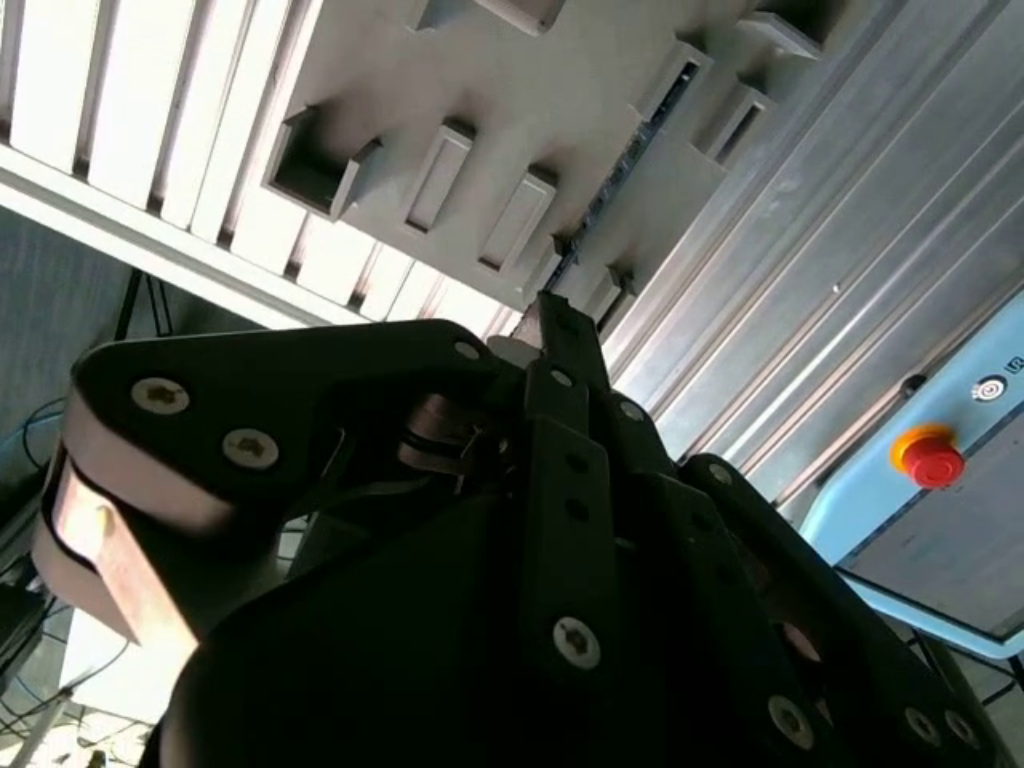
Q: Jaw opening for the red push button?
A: 3.2 cm
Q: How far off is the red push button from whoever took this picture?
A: 35.7 cm
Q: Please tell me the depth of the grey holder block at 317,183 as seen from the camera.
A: 31.4 cm
